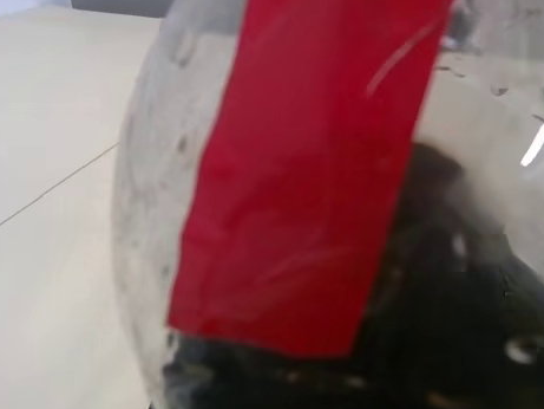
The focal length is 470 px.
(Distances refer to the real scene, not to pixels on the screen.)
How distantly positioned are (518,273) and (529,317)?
1.0cm

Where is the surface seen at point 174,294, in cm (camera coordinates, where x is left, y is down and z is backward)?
(2.4, 2.2, -11.8)

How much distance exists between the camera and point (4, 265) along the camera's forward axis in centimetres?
26.3

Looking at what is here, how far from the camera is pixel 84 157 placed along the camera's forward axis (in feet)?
1.171

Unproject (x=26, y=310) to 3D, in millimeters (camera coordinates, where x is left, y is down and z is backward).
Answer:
(119, 51, -238)

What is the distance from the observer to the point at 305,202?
3.99 inches

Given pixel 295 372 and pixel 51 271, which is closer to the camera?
pixel 295 372

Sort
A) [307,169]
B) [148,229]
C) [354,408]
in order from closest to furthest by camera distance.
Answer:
[354,408] → [307,169] → [148,229]

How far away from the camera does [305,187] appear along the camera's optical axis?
0.104 meters

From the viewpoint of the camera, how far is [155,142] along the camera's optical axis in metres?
0.181

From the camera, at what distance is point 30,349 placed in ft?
0.721

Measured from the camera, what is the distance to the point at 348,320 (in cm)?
8.3

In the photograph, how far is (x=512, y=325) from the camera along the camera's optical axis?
0.290ft

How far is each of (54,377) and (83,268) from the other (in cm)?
6.7

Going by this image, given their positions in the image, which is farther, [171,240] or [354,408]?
[171,240]

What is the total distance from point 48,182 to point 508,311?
31.2cm

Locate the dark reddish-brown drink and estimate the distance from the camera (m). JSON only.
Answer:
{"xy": [428, 365], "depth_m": 0.080}

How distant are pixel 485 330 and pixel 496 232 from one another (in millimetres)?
26
